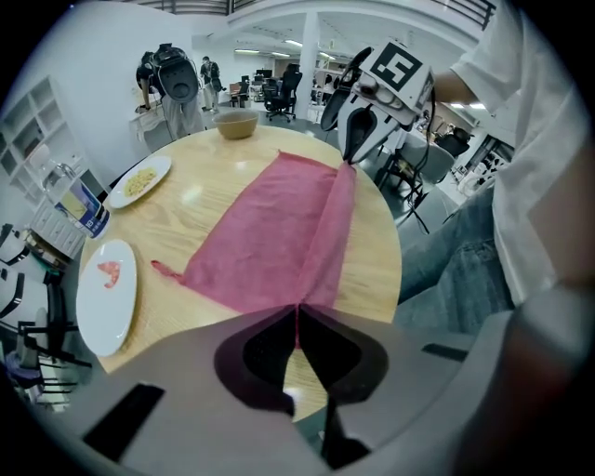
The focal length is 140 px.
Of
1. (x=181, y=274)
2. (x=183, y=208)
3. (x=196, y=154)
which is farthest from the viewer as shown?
(x=196, y=154)

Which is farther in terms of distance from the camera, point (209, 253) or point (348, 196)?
point (348, 196)

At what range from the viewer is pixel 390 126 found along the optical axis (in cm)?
15.2

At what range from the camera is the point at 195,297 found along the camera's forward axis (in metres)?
0.117

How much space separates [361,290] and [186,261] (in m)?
0.200

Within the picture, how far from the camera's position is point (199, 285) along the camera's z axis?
0.123m

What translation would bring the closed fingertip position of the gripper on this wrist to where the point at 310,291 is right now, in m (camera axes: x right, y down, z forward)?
(0.006, 0.001, 0.024)

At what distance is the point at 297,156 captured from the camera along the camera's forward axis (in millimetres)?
261

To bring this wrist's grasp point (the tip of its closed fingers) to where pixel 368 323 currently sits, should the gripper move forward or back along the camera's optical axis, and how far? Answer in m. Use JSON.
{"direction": "back", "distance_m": 0.040}

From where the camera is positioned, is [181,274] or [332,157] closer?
[181,274]

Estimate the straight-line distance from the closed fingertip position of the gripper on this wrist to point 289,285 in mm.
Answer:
31

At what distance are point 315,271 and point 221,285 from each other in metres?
0.098

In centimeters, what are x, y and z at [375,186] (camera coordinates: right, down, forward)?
(16.2, -10.4, 25.6)

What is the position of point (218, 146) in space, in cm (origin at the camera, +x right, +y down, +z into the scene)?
(-17.9, -20.8, 26.3)

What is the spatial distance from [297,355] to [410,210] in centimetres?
192.2

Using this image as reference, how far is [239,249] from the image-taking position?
0.150 m

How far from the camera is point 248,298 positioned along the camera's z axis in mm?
125

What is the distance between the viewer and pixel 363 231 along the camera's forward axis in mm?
189

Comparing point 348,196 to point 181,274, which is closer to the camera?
point 181,274

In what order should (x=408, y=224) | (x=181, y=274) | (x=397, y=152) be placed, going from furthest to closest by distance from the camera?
(x=408, y=224) → (x=397, y=152) → (x=181, y=274)

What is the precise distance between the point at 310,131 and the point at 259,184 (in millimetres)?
2836

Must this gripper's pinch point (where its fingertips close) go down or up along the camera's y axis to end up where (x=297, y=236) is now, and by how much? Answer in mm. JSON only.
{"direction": "up", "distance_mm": 54}

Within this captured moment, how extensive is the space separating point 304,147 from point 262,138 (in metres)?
0.106

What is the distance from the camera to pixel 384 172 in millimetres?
1186

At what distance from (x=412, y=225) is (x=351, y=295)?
1662mm

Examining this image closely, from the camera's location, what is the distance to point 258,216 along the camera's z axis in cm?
17.6

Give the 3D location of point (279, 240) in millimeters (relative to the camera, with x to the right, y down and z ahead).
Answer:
(-20, 4, 163)
